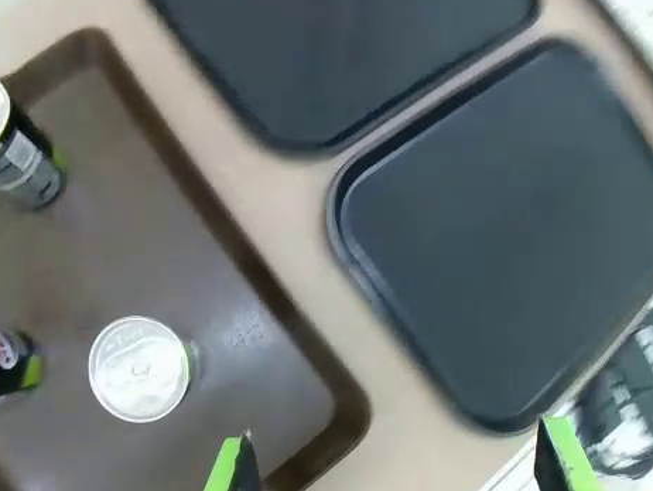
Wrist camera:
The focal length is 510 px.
(1) depth check: the surface at x=75, y=60 vs the surface at x=495, y=149, which is farther
Tell me briefly.
Solution: Probably the surface at x=495, y=149.
(2) Could you work out the distance between the surface at x=183, y=53 and the surface at x=75, y=60? Tell me briefly.
Solution: Roughly 9.2 centimeters.
(3) I'd like the distance from the camera to the surface at x=201, y=105. Answer in a sentence.
Solution: It's about 39.6 centimeters away.
